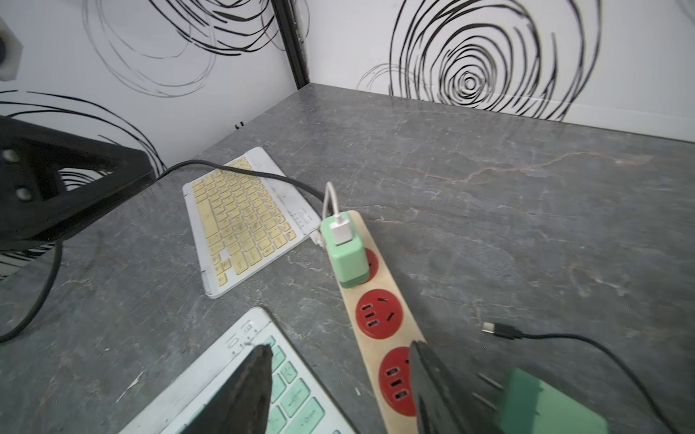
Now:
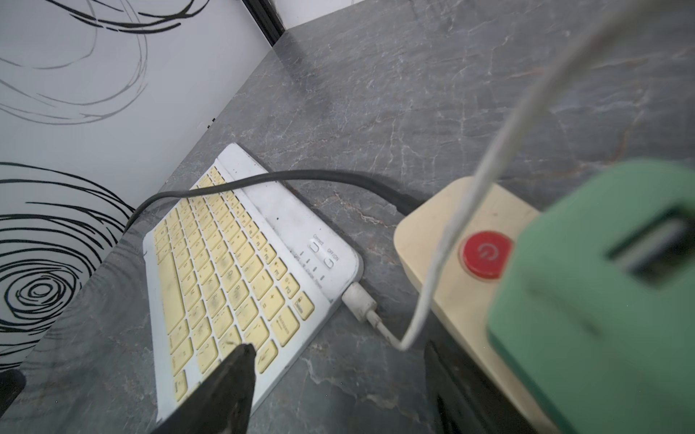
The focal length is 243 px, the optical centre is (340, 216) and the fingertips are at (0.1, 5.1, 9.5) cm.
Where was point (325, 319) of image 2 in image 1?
[300, 241]
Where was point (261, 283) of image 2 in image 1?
[270, 223]
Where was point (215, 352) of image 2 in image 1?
[239, 247]
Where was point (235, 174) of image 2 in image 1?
[260, 167]
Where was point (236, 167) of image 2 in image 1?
[261, 163]
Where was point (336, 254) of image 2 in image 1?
[311, 217]
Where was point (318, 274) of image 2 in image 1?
[301, 224]
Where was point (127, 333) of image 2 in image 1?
[170, 236]
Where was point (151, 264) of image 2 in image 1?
[191, 202]
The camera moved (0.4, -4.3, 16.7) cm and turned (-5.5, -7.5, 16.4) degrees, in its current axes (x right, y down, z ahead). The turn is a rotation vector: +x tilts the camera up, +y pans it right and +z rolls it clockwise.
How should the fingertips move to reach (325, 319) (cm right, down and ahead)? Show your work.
Same point in image 1: (300, 241)
Lens distortion: small
Corrected for the turn = (300, 241) rotated by (5.5, 7.5, -16.4) degrees = (337, 223)
Parallax in y = 223 - 319 = -96 px
Pixels from centre = 223 - 216 = 7 px
Depth = (focal length * move down - pixels from centre * move ahead) / parallax = (243 * (-4.3) - 7 * 16.7) / (-96) = (-1044.9 - 116.9) / (-96) = -1161.8 / (-96) = 12.1 cm
Right of the camera ≈ -0.7 cm
Down from the camera ≈ 4.8 cm
Offset = (right, down, depth) - fingertips = (-0.7, 4.8, 12.1) - (0.1, 5.1, 9.5) = (-0.8, -0.3, 2.6) cm
Would the fingertips close on that exact spot? no
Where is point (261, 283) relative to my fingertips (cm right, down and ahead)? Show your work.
Same point in image 1: (270, 223)
Lens distortion: small
Corrected for the turn = (270, 223) rotated by (5.5, 7.5, -16.4) degrees = (304, 215)
Parallax in y = 215 - 283 = -68 px
Pixels from centre = 215 - 216 = -1 px
Depth = (focal length * move down - pixels from centre * move ahead) / parallax = (243 * (-4.3) - (-1) * 16.7) / (-68) = (-1044.9 - (-16.7)) / (-68) = -1028.2 / (-68) = 15.1 cm
Right of the camera ≈ -4.9 cm
Down from the camera ≈ 3.9 cm
Offset = (right, down, depth) - fingertips = (-4.9, 3.9, 15.1) - (0.1, 5.1, 9.5) = (-5.0, -1.2, 5.6) cm
Would the fingertips close on that exact spot? no
